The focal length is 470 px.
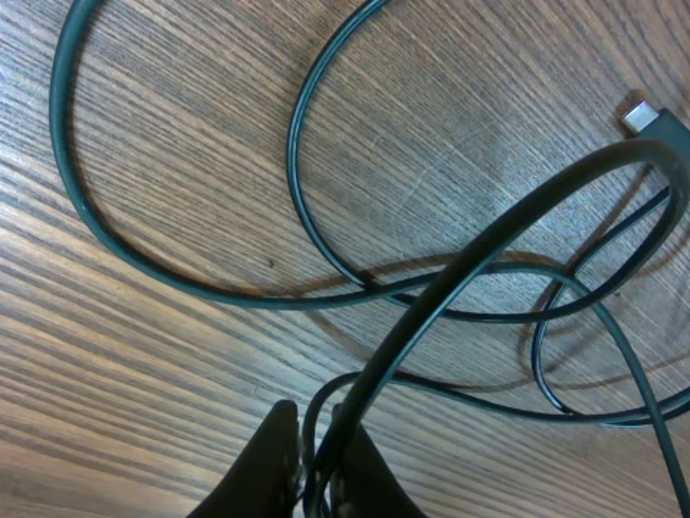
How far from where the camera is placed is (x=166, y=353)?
0.16 metres

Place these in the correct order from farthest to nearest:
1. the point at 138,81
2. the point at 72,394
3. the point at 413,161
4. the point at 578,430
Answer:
the point at 578,430 → the point at 72,394 → the point at 413,161 → the point at 138,81

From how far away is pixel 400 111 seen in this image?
133 millimetres

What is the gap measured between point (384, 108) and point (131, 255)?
0.284ft

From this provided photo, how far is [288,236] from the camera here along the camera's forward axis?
148 millimetres

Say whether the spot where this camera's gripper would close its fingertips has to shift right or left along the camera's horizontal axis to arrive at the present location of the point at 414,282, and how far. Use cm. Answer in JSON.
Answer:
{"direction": "right", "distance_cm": 3.1}

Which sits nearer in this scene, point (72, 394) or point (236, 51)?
point (236, 51)

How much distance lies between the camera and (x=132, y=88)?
0.375ft

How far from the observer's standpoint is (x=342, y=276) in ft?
0.53

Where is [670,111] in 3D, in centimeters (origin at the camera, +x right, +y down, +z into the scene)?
(10.2, -4.6, 15.1)

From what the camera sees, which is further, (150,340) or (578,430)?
(578,430)

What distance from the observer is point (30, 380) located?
158 millimetres

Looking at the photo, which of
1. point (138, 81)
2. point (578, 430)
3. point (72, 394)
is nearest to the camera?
point (138, 81)

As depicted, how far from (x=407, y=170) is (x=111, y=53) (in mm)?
86

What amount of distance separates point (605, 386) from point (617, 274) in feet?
0.24

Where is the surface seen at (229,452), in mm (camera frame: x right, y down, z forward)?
(-51, 85, 202)

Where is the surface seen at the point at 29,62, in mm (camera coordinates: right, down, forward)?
(-75, -47, 106)

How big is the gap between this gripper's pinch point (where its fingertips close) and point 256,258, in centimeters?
6.8

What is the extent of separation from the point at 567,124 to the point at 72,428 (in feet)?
0.68

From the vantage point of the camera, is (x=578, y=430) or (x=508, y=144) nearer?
(x=508, y=144)

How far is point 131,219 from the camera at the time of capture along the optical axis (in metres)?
0.13

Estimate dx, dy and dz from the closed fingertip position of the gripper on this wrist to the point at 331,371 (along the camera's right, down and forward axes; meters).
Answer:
(0.001, 0.011, 0.091)

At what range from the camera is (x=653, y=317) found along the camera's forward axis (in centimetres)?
20.9

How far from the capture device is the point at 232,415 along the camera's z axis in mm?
189

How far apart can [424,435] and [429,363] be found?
5.0 cm

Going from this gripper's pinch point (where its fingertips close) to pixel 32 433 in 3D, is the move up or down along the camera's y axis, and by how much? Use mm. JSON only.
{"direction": "down", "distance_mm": 34}

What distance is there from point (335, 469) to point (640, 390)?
21.3cm
